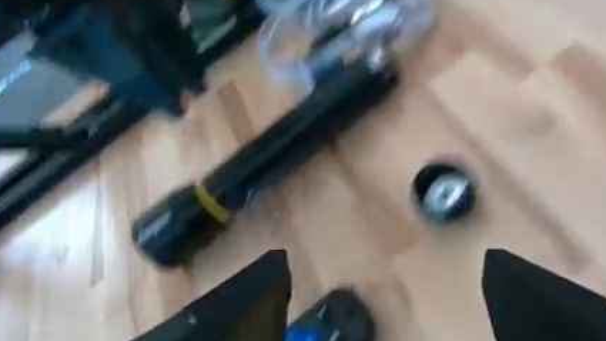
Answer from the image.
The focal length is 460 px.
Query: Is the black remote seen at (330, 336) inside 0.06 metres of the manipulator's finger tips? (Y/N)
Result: N.
